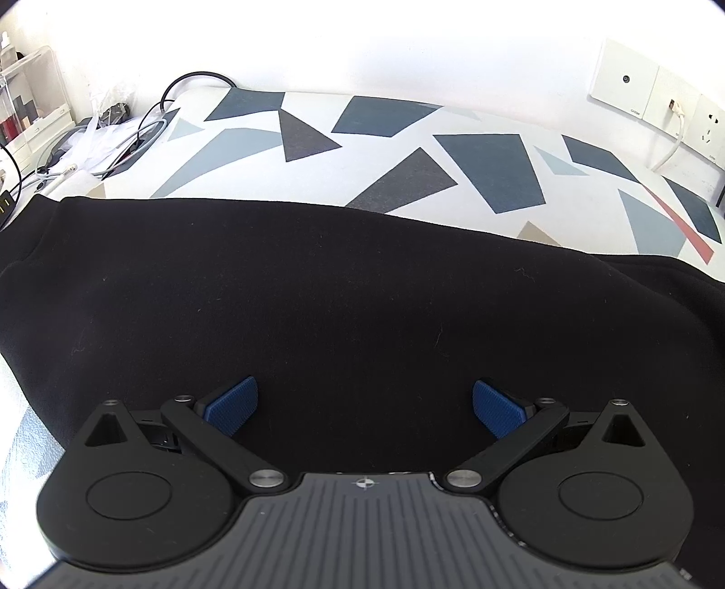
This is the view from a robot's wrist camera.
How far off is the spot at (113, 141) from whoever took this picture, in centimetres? about 35.6 centimetres
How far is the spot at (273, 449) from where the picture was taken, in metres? about 0.126 metres
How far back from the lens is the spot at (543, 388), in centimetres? about 13.6 centimetres
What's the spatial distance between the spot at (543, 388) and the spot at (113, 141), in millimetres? about 576 millimetres
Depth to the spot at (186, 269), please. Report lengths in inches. about 6.5 inches
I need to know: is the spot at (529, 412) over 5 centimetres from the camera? yes
